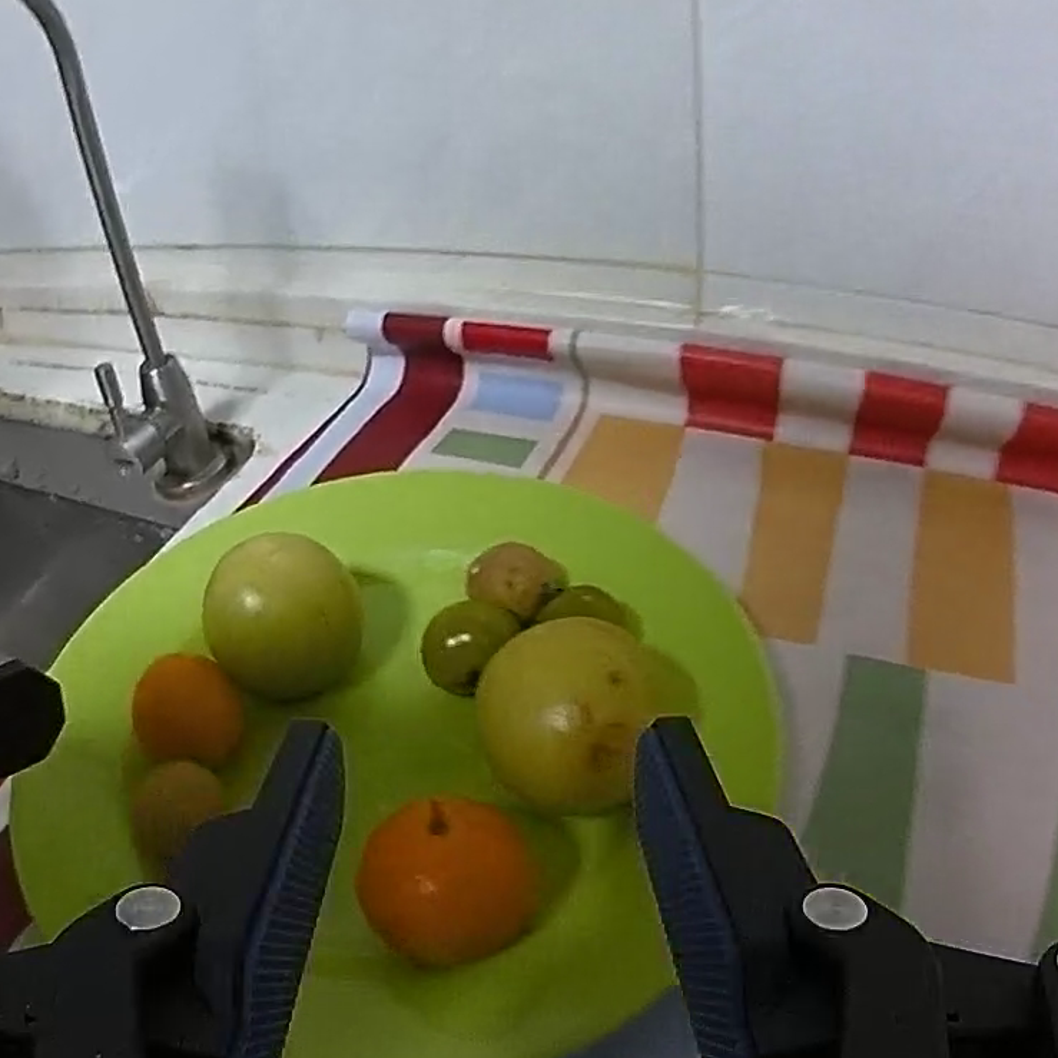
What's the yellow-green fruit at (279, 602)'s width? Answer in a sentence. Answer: The width of the yellow-green fruit at (279, 602) is 4.7 centimeters.
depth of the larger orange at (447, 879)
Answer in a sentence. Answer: The range from the camera to the larger orange at (447, 879) is 17.5 centimeters.
